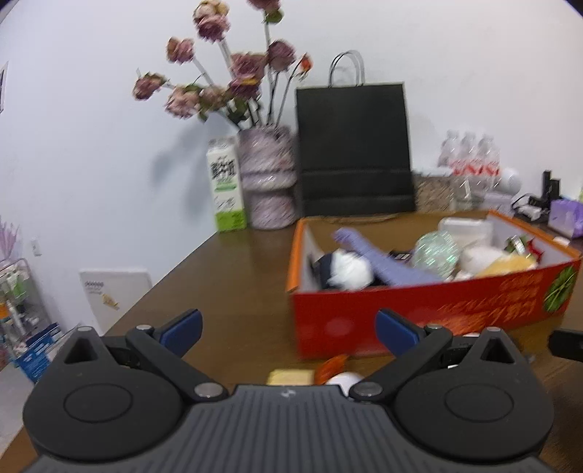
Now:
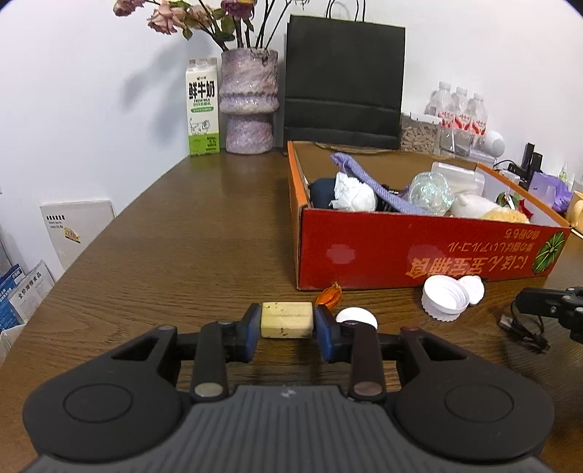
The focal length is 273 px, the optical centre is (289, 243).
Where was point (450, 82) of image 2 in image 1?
[458, 128]
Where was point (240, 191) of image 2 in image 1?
[262, 268]
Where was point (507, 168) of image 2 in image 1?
[527, 203]
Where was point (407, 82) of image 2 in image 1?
[416, 137]
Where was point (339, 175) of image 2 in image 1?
[336, 252]
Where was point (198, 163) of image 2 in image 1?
[226, 239]
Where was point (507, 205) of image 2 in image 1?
[514, 249]
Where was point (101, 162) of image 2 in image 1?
[136, 236]
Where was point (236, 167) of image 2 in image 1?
[260, 244]
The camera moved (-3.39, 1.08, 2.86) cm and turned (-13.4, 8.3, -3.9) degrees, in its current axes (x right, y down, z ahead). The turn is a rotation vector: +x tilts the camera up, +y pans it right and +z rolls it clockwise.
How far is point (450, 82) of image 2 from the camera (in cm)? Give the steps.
In image 1: (458, 128)
Lens distortion: too large to triangulate
Estimated depth ≈ 55.6 cm
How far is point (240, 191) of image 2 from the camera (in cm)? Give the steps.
In image 1: (262, 268)
Lens distortion: small
Corrected for the turn = (262, 268) rotated by (13.4, -8.3, 3.9) degrees = (221, 200)
Parallax in x = 221 - 240 = -19 px
Pixels from centre = 221 - 289 = -68 px
Depth = (focal length · move right - pixels from centre · move ahead) / parallax = (273 · (-3.39) - (-68) · 2.86) / (-19) = (-925.47 - (-194.48)) / (-19) = -730.99 / (-19) = 38.5 cm
